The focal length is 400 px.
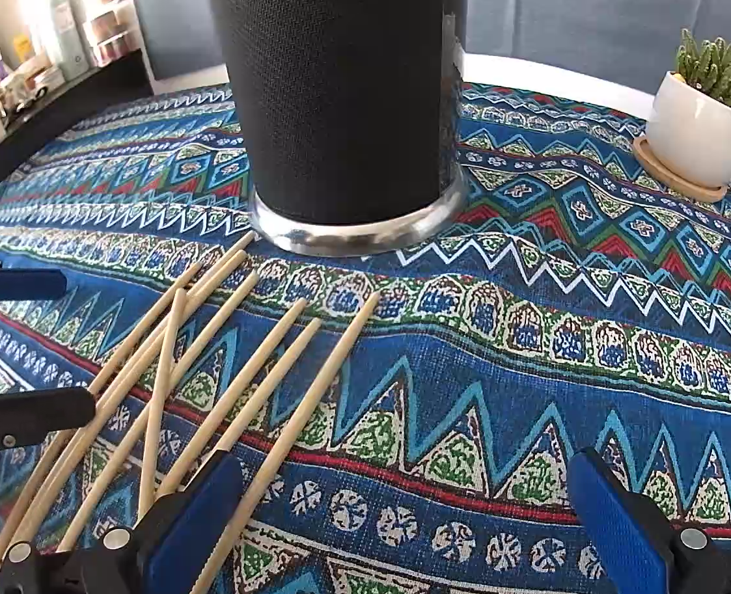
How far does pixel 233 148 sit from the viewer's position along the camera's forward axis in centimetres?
27.2

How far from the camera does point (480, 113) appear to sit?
0.28m

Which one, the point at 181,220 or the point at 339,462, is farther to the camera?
the point at 181,220

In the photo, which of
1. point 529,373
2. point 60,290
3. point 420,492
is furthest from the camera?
point 60,290

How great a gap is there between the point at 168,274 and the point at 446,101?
14.9cm

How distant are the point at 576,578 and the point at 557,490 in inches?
1.11

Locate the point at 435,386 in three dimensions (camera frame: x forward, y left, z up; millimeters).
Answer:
(128, -23, -29)

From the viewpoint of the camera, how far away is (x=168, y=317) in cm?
15.7

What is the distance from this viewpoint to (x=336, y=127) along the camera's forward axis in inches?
5.54

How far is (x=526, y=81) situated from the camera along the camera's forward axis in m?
0.39

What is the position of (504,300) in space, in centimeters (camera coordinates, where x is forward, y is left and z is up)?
(14.9, -5.3, -0.1)

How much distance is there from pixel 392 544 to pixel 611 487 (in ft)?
0.20

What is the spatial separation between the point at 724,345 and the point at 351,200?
7.03 inches

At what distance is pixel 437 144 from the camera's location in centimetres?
16.1

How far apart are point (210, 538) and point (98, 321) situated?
0.14 metres

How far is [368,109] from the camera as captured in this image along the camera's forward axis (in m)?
0.14

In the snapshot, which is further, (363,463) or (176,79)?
(176,79)

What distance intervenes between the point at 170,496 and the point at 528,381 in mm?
115

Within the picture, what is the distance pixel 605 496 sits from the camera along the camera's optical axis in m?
0.07

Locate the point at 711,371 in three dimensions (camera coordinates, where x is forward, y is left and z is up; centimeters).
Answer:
(11.7, -14.1, -2.6)

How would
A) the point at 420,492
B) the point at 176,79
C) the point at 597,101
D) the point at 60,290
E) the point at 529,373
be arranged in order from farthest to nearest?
1. the point at 176,79
2. the point at 597,101
3. the point at 60,290
4. the point at 529,373
5. the point at 420,492

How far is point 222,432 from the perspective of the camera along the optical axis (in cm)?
12.3

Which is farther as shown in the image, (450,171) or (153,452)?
(450,171)
